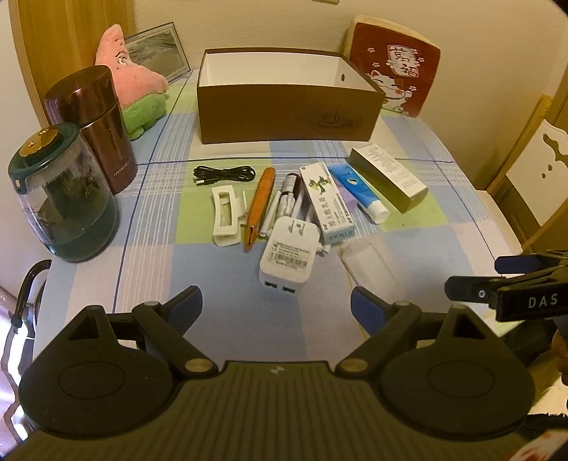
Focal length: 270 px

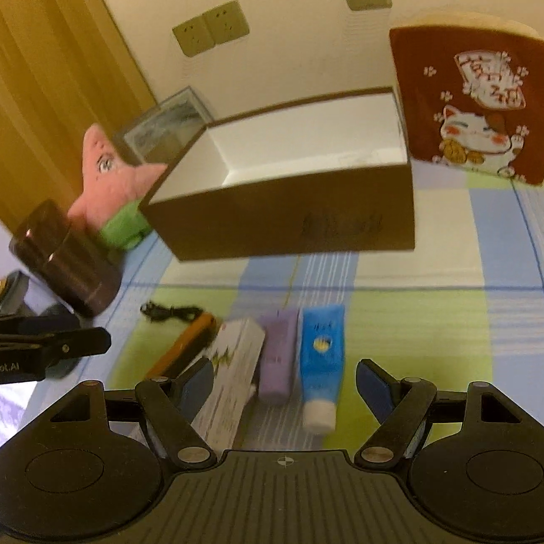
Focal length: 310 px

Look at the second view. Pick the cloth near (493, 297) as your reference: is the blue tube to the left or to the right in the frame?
left
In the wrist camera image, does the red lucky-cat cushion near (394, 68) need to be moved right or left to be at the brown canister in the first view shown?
left
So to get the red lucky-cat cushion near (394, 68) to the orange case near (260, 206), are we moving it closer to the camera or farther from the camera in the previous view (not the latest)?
closer
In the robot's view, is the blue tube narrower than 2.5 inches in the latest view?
Yes.
